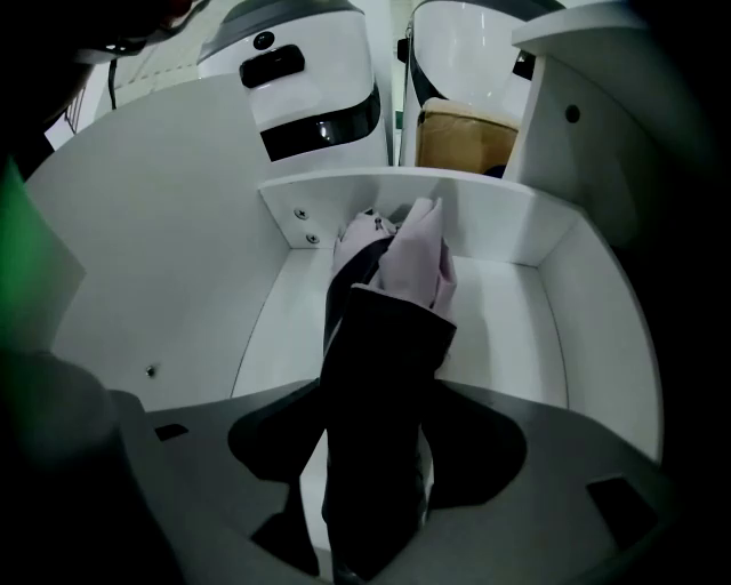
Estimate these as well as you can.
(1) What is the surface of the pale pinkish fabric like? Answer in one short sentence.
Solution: It is creased and folded, with no printed pattern that can be made out.
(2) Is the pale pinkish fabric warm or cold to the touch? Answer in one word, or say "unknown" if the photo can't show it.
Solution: Unknown
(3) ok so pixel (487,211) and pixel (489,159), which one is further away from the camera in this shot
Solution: Pixel (489,159) is further.
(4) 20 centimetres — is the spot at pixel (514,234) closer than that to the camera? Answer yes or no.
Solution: Yes
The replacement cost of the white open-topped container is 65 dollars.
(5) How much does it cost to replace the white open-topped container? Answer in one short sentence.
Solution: It costs 65 dollars to replace.
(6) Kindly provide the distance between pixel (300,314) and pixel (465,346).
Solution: Somewhere around 13.8 centimetres.
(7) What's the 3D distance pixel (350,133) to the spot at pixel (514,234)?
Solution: Estimated: 47.4 centimetres.
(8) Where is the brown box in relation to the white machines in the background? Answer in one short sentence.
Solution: The brown box is in front of the white machine on the right.
